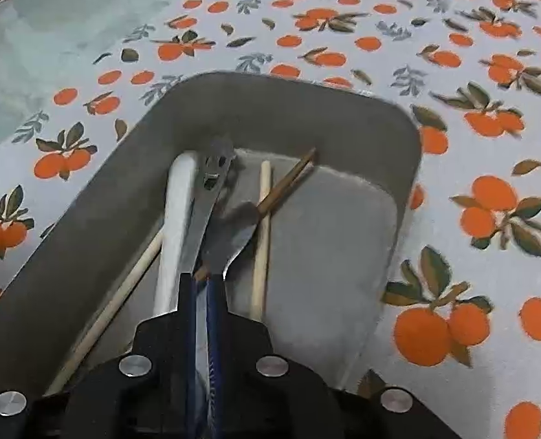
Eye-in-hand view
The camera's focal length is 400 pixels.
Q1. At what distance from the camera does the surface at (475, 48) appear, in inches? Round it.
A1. About 10 in from the camera.

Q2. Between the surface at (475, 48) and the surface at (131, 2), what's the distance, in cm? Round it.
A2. Straight line: 38 cm.

